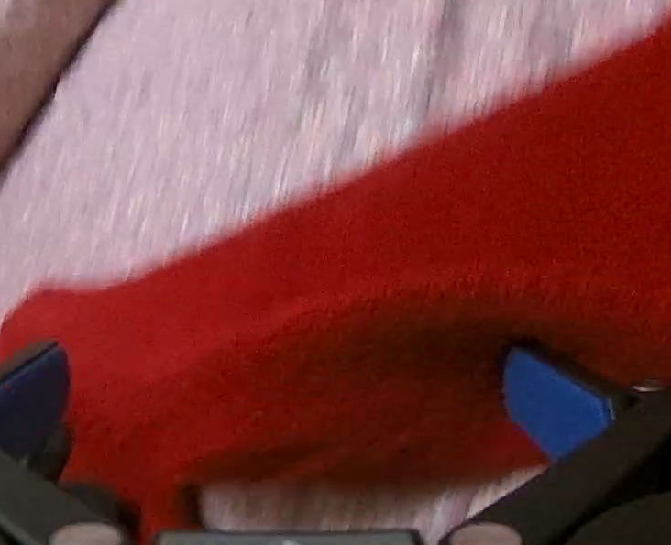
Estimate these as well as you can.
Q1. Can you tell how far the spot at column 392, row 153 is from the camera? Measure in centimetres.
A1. approximately 20.7 cm

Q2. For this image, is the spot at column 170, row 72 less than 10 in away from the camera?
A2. nope

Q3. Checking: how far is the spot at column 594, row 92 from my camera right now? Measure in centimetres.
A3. approximately 15.9 cm

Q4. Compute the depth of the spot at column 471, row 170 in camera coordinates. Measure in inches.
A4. approximately 7.1 in

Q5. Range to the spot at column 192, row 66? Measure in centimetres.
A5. approximately 39.1 cm

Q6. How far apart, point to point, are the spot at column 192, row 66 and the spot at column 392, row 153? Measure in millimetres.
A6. approximately 227 mm

